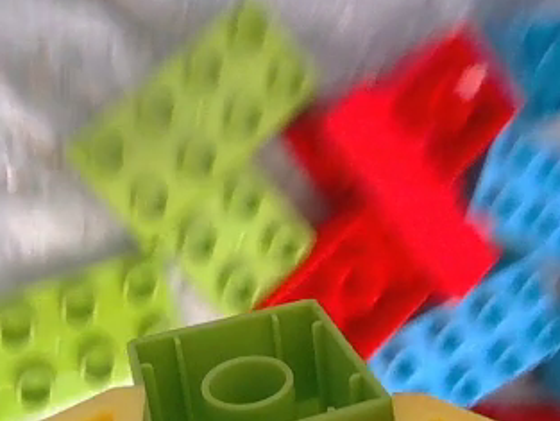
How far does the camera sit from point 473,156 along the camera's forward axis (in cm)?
20.1

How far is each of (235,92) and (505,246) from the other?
0.325 ft

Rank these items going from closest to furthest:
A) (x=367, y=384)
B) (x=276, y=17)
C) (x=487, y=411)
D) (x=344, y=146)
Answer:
1. (x=367, y=384)
2. (x=344, y=146)
3. (x=276, y=17)
4. (x=487, y=411)

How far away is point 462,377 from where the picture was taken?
0.679 ft

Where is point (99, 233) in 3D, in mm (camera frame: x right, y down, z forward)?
(-49, 6, 190)

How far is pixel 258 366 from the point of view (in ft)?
0.34

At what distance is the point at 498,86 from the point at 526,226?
0.144 ft

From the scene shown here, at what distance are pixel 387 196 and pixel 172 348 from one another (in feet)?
0.31

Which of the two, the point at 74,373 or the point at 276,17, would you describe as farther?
the point at 276,17

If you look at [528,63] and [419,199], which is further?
[528,63]

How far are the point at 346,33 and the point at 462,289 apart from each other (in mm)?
82

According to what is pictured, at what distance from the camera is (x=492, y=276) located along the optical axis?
0.21m

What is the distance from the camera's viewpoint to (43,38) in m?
0.18

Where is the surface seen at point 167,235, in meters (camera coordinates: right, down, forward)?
(-0.028, 0.006, 0.177)

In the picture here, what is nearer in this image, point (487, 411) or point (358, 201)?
point (358, 201)

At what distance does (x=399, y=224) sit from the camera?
18.6 centimetres

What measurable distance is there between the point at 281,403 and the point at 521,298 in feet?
0.46

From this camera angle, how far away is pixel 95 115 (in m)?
0.19

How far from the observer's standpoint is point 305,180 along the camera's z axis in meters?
0.21

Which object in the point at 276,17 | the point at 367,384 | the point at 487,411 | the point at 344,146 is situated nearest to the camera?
the point at 367,384

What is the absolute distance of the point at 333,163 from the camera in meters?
0.19

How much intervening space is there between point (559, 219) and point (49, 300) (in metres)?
0.15

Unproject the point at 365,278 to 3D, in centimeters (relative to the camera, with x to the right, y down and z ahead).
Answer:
(2.3, 1.8, 19.5)
